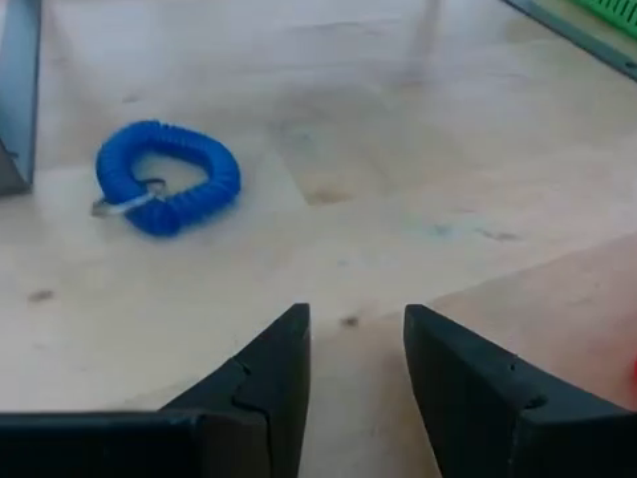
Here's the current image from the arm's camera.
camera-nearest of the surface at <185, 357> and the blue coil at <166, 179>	the surface at <185, 357>
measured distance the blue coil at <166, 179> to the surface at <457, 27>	20.6cm
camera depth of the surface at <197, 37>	21.6cm
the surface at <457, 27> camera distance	25.8cm
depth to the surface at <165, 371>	10.2cm
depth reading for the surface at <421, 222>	14.4cm
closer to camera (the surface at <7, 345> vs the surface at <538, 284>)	the surface at <7, 345>
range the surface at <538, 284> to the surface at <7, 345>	14.6cm
